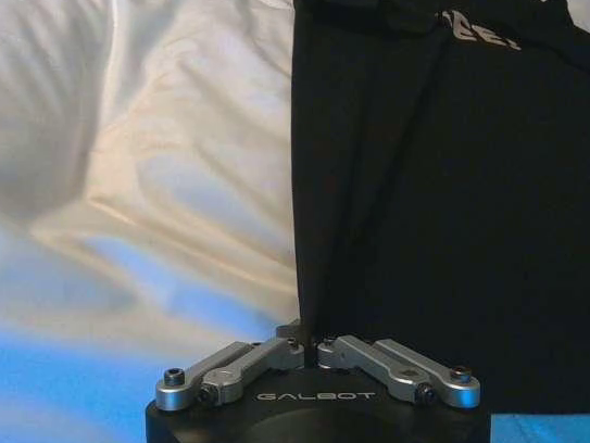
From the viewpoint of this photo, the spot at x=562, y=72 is 49 cm away.
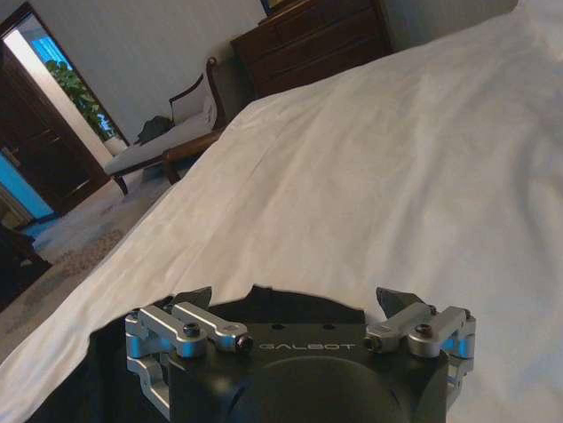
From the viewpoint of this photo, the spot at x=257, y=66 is 284 cm away.
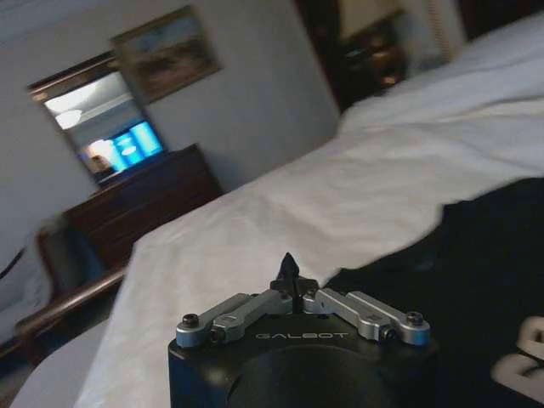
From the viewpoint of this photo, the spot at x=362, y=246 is 50 cm away.
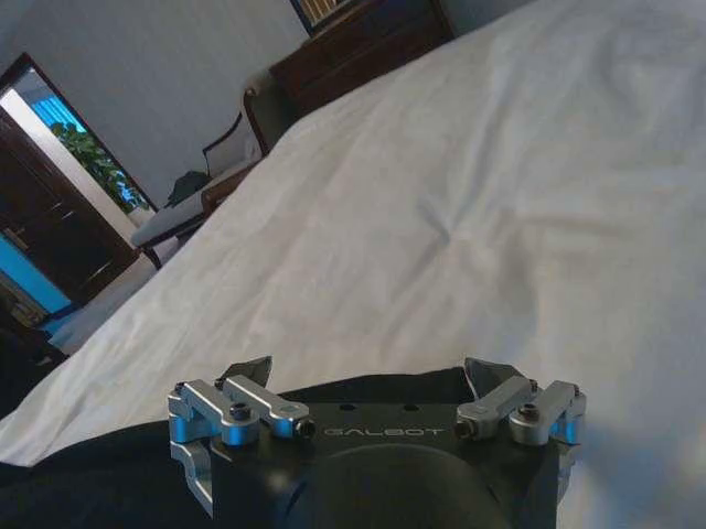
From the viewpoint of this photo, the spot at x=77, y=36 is 353 cm away.
